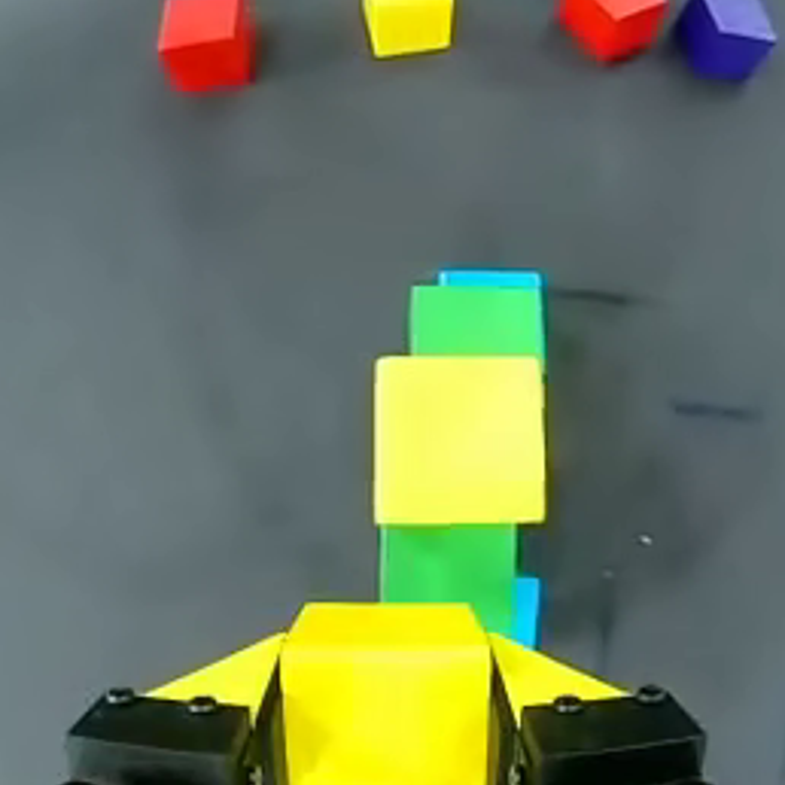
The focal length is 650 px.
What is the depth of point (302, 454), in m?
0.20
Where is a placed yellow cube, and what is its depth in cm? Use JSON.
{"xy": [460, 418], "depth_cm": 11.5}
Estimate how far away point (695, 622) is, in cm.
19.5
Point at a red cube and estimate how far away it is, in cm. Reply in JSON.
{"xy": [202, 22], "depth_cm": 19.7}
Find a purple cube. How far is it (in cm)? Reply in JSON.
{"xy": [725, 34], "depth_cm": 20.3}
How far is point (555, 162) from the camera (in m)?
0.22
